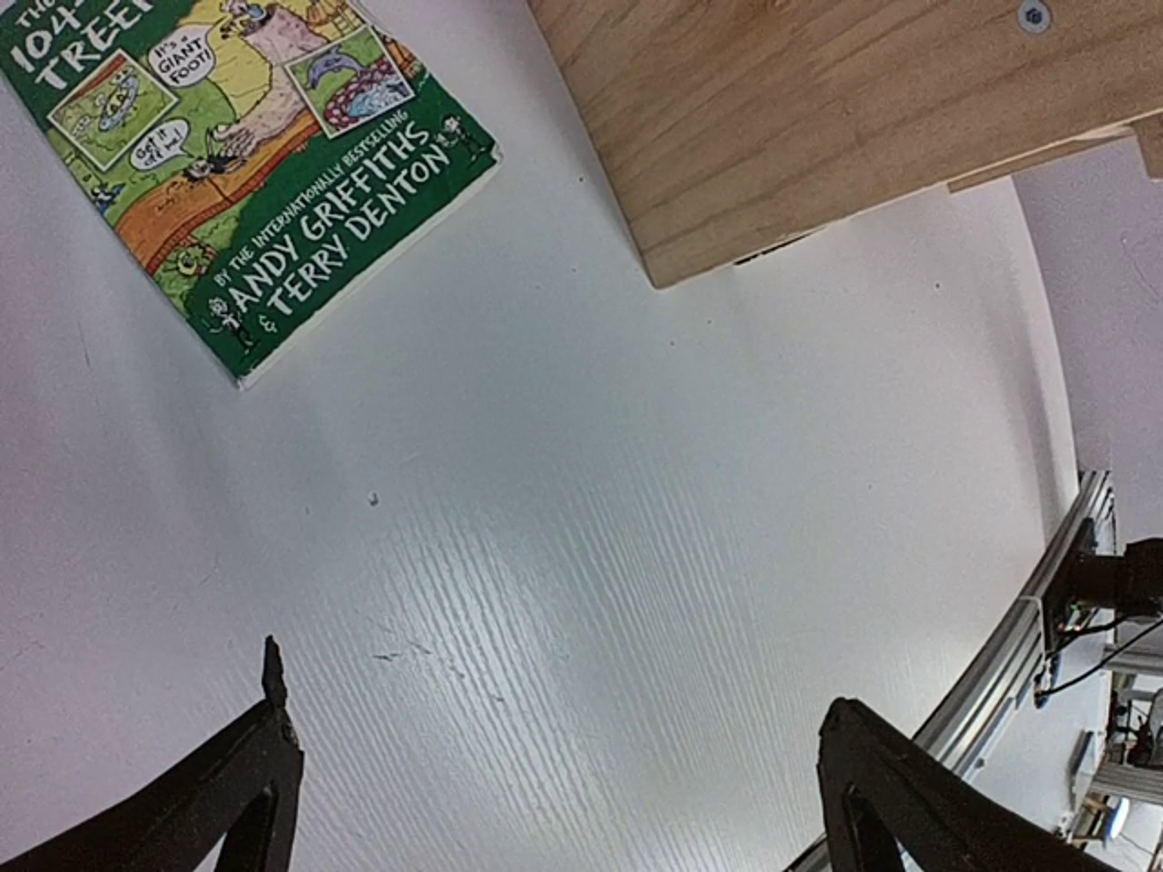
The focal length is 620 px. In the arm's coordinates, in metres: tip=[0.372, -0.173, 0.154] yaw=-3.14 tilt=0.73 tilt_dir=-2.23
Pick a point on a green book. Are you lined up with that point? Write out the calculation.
Green book: pixel (238, 164)
Where the gripper would land if it went straight down: (376, 600)
Error right in the image ≈ -0.066 m
Error up in the image ≈ 0.155 m
Image right, in the arm's axes = (cos(yaw), sin(yaw)) = (cos(-3.14), sin(-3.14)) = (-1.000, -0.002)
Image up, in the arm's axes = (-sin(yaw), cos(yaw)) = (0.002, -1.000)
Move = error right · image right + error up · image up = -0.066 · (-1.000, -0.002) + 0.155 · (0.002, -1.000) = (0.066, -0.155) m
Goal = tip + move = (0.372, -0.173) + (0.066, -0.155) = (0.438, -0.328) m
Length of the move = √(0.066² + (-0.155)²) = 0.168 m
Lined up (within 0.02 m)? 0.168 ≥ 0.02, so no
